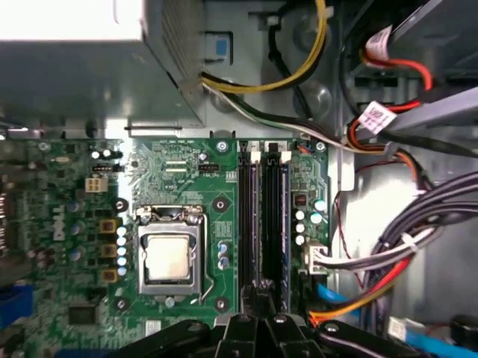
Roughly where is the CPU socket relative to the camera, in centimeters? Use x right, y down, z forward for the axes and give x, y, z.

[-4.8, 3.5, 21.6]

